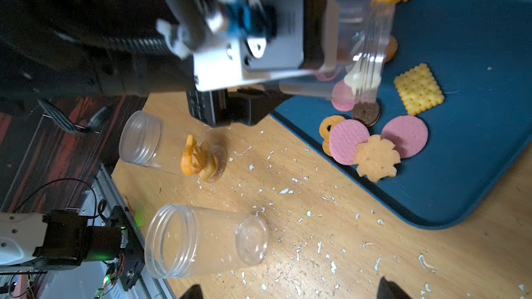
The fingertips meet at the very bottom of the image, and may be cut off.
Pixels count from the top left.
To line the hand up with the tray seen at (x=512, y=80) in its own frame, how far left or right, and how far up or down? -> 19.0 centimetres right and 7.0 centimetres up.
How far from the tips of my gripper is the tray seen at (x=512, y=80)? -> 24.5 centimetres.
